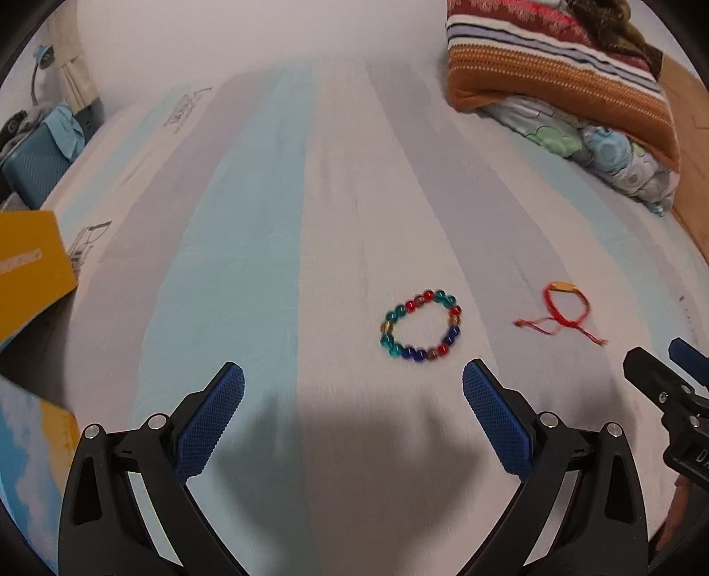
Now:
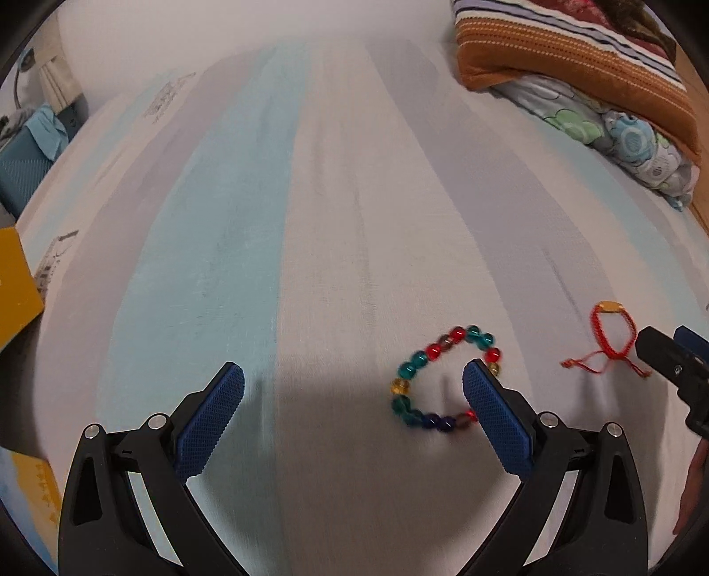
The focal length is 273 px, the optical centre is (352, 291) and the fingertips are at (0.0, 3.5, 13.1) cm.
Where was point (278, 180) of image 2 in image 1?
[294, 188]
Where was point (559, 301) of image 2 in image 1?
[514, 279]
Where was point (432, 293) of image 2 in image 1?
[411, 269]
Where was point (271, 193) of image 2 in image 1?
[289, 199]
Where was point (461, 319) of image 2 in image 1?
[432, 285]
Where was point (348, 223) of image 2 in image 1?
[350, 222]
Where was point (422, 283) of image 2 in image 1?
[404, 262]
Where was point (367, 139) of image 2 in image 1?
[365, 155]
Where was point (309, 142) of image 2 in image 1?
[318, 156]
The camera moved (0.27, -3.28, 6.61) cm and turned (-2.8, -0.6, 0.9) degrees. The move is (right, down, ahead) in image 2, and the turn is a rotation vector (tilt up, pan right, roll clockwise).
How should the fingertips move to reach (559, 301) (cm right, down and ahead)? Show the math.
Same point in image 1: (514, 279)
Lens distortion: too large to triangulate
Estimated depth ~ 16.1 cm
Right of the camera ~ 15.5 cm
Down from the camera ~ 0.7 cm
Offset = (right, down, depth) - fingertips = (15.5, 0.7, 16.1) - (0.0, 3.5, 13.1) = (15.5, -2.8, 3.0) cm
If I closed now, would that point be between the fingertips? no
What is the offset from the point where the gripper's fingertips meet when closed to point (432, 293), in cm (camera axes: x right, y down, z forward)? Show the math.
Same point in image 1: (411, 269)
Lens distortion: small
Without the rotation = (411, 269) rotated by (2.8, 0.6, -0.9) degrees = (414, 254)
Disparity in y = 254 - 293 = -39 px
Pixels from centre = 254 - 291 = -37 px
Depth = (focal length * move down - pixels from centre * move ahead) / disparity = (273 * (-3.28) - (-37) * 6.61) / (-39) = (-895.44 - (-244.57)) / (-39) = -650.87 / (-39) = 16.7 cm
Right of the camera ~ 5.1 cm
Down from the camera ~ 0.1 cm
Offset = (right, down, depth) - fingertips = (5.1, 0.1, 16.7) - (0.0, 3.5, 13.1) = (5.1, -3.4, 3.6) cm
If I closed now, would that point be between the fingertips? no
